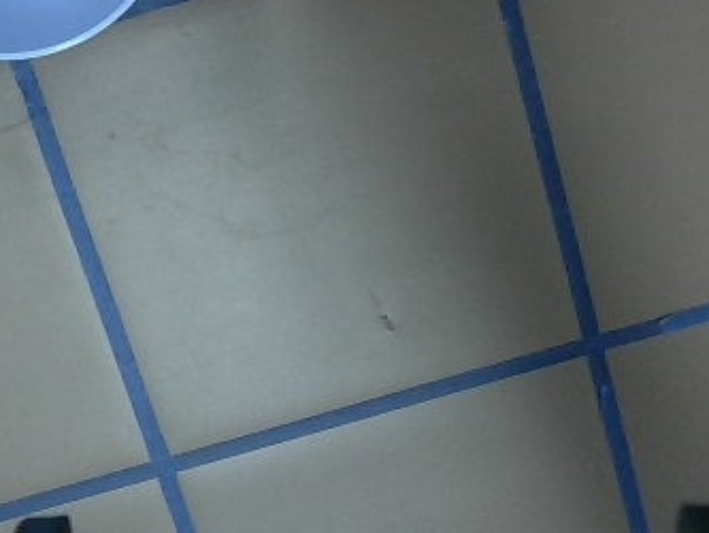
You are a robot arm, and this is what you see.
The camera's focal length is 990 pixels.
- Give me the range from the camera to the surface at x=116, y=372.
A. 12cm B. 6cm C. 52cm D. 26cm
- C.
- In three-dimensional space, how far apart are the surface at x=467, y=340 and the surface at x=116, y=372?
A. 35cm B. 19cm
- B.
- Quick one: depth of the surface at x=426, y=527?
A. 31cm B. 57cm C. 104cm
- B.
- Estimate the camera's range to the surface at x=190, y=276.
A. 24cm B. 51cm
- B.
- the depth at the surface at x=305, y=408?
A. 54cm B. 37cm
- A.
